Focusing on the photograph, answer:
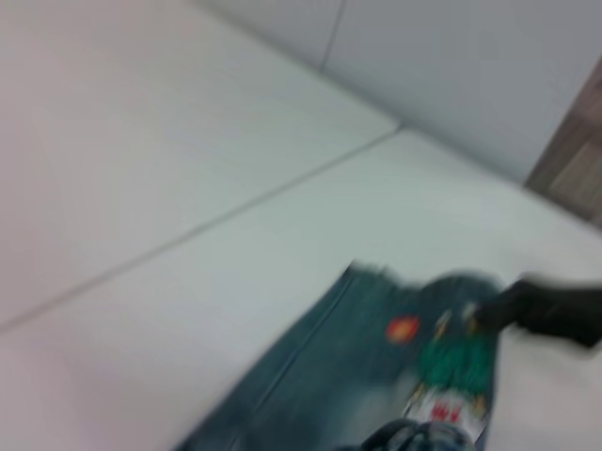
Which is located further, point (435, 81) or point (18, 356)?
point (435, 81)

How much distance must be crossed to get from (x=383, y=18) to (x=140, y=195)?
1.693 ft

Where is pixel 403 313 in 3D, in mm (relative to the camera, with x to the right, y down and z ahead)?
(92, 73, 489)

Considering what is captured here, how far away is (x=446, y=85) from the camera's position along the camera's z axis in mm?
853

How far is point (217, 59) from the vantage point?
82.3 centimetres

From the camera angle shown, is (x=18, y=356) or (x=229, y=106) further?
(x=229, y=106)

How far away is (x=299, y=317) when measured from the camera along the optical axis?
46.1cm

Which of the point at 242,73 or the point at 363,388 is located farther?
the point at 242,73

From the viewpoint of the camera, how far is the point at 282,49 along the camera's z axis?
0.969m

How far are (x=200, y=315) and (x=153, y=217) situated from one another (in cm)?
11.9

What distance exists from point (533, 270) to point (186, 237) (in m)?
0.361

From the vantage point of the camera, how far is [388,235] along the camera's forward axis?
23.06 inches

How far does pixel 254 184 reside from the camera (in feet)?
1.946

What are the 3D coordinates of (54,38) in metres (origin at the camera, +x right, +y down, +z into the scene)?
(-0.308, -0.244, 0.742)

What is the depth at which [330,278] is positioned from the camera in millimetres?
509

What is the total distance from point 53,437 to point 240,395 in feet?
0.380

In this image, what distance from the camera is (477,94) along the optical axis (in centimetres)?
83.6

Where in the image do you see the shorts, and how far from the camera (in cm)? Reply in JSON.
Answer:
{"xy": [357, 377], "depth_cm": 42.2}
